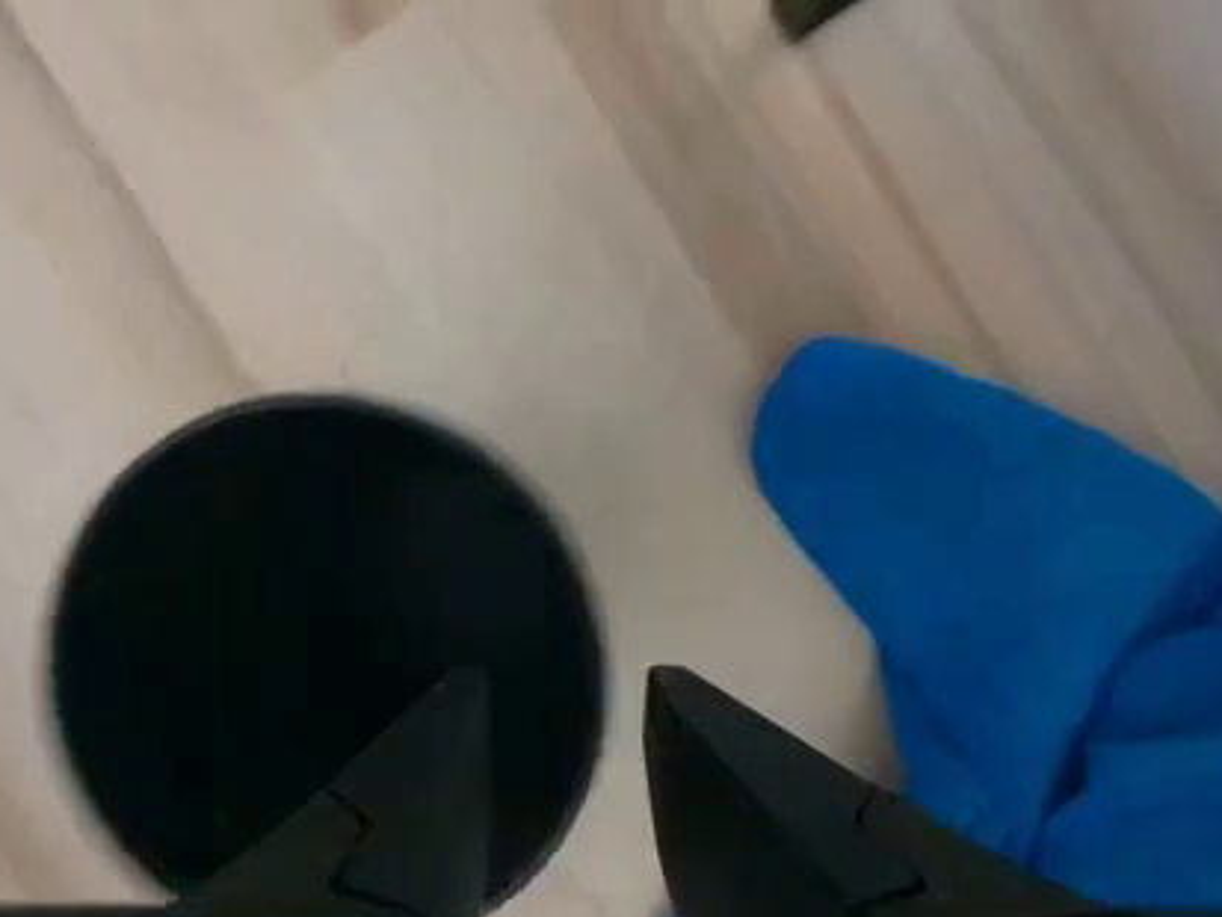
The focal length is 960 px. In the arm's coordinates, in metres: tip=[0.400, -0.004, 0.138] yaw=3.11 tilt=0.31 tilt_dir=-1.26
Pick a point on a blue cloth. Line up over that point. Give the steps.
Blue cloth: at (1170, 729)
Spot straight below the gripper: (591, 572)
Gap right in the picture ≈ 0.137 m
Gap up in the picture ≈ -0.034 m
Picture right, in the arm's axes = (cos(yaw), sin(yaw)) = (cos(3.11), sin(3.11)) = (-1.000, 0.032)
Picture up, in the arm's axes = (-sin(yaw), cos(yaw)) = (-0.032, -1.000)
Move = gap right · picture right + gap up · picture up = 0.137 · (-1.000, 0.032) + (-0.034) · (-0.032, -1.000) = (-0.136, 0.038) m
Target = tip + move = (0.400, -0.004) + (-0.136, 0.038) = (0.264, 0.034) m
Length of the move = √((-0.136)² + 0.038²) = 0.141 m
Lined up to begin with (within 0.02 m)? 0.141 ≥ 0.02, so no
